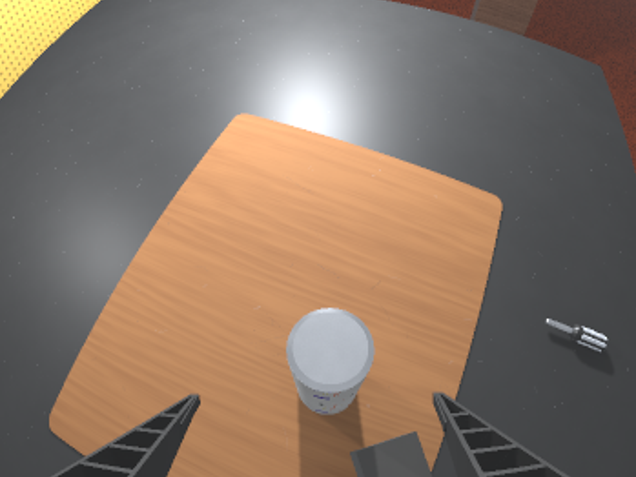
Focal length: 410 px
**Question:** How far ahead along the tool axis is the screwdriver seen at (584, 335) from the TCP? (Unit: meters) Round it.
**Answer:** 0.19

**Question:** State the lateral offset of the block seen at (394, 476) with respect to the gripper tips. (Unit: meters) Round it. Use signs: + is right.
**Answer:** +0.05

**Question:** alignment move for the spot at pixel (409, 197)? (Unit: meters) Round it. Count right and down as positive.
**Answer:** (+0.09, -0.07)

